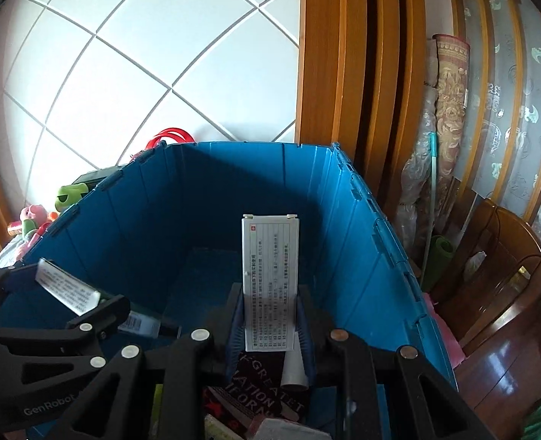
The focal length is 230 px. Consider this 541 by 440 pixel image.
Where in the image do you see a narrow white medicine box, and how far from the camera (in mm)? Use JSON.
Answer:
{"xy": [270, 263], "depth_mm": 121}

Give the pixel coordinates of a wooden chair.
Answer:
[503, 278]

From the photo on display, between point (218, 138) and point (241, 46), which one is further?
point (218, 138)

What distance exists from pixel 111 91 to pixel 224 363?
917mm

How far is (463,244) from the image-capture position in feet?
2.34

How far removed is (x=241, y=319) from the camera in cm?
10.5

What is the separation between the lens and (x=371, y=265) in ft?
0.69

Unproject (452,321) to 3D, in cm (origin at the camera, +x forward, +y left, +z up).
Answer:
(68.2, -76.6, -40.8)

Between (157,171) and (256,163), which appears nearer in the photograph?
(157,171)

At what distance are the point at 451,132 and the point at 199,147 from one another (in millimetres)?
1018

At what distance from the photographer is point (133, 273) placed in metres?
0.35

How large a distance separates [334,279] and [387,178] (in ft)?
2.39

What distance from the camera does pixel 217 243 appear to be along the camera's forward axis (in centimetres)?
61.1

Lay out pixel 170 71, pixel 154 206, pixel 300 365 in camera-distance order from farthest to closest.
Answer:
pixel 170 71
pixel 154 206
pixel 300 365

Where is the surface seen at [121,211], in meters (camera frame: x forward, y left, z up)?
(0.328, 0.246, 0.018)

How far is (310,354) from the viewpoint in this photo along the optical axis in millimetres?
72

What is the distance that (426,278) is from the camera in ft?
3.29

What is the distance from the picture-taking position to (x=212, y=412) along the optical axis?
0.826 feet

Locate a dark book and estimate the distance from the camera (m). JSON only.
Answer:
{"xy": [264, 388], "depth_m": 0.290}

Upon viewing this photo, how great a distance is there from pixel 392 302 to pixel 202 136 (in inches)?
31.33
